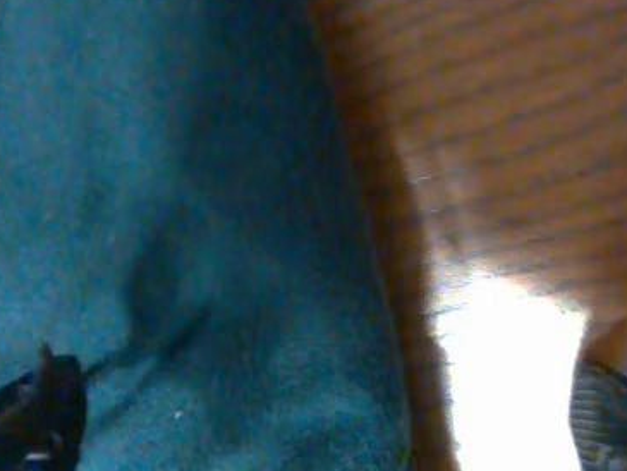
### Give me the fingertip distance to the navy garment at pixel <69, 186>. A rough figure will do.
6 cm

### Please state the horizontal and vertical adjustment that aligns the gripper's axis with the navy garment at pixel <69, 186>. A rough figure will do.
5 cm left, then 3 cm up

